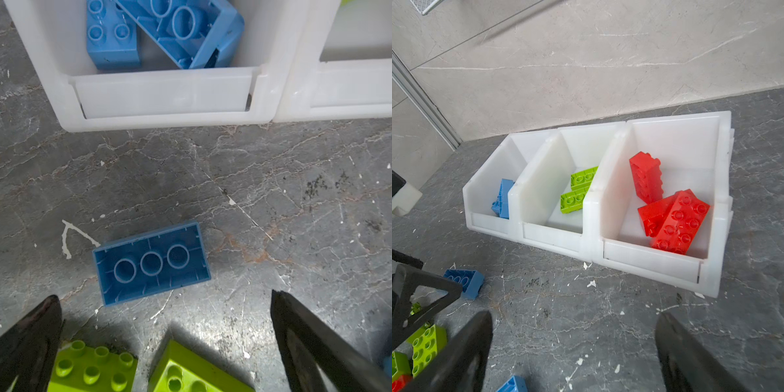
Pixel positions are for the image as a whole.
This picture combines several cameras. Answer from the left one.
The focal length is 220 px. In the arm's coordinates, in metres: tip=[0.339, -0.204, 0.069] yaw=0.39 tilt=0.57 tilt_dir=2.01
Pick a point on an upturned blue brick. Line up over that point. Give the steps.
Upturned blue brick: pixel (152, 262)
Spot straight below the gripper: (169, 287)
Error right in the picture ≈ -0.010 m
Error up in the picture ≈ 0.013 m
Picture right, in the arm's axes = (cos(yaw), sin(yaw)) = (cos(0.39), sin(0.39)) = (0.925, 0.380)
Picture up, in the arm's axes = (-sin(yaw), cos(yaw)) = (-0.380, 0.925)
Move = error right × picture right + error up × picture up = -0.010 × (0.925, 0.380) + 0.013 × (-0.380, 0.925) = (-0.014, 0.008) m
New position = tip + move = (0.339, -0.204) + (-0.014, 0.008) = (0.325, -0.196) m
Distance to move = √((-0.014)² + 0.008²) = 0.016 m
Lined up to begin with (within 0.02 m)? 0.016 < 0.02, so yes
